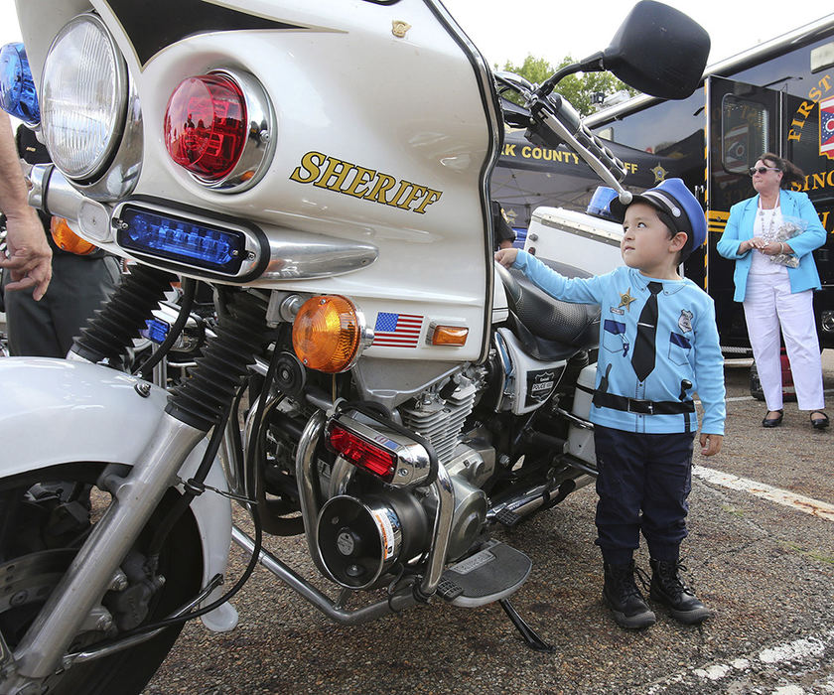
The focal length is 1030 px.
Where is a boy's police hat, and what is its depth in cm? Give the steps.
Pixel: (673, 208)
Edge pixels: (615, 198), (706, 225)
Size in pixels = √((706 - 615)² + (225 - 198)²) = 95 px
True size ≈ 21.1 cm
Distance from the camera = focal length · true size / size in pixels = 1030 · 21.1 / 95 = 228.8 cm
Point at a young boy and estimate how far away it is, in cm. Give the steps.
Pixel: (646, 393)
Edge pixels: (646, 191), (650, 624)
Size in pixels = √((650 - 646)² + (624 - 191)²) = 433 px
True size ≈ 94.9 cm
Distance from the camera = focal length · true size / size in pixels = 1030 · 94.9 / 433 = 225.7 cm
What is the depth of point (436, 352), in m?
1.827
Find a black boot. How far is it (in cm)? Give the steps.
Pixel: (625, 597)
Edge pixels: (607, 562), (639, 628)
Size in pixels = √((639 - 607)² + (628 - 562)²) = 73 px
True size ≈ 16.2 cm
Distance from the camera = focal length · true size / size in pixels = 1030 · 16.2 / 73 = 228.6 cm
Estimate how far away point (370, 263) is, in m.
1.732
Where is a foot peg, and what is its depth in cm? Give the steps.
Pixel: (485, 576)
Edge pixels: (439, 594), (529, 558)
Size in pixels = √((529 - 439)² + (594 - 558)²) = 97 px
True size ≈ 18.5 cm
Distance from the camera = focal length · true size / size in pixels = 1030 · 18.5 / 97 = 196.4 cm
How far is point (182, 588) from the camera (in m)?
1.790
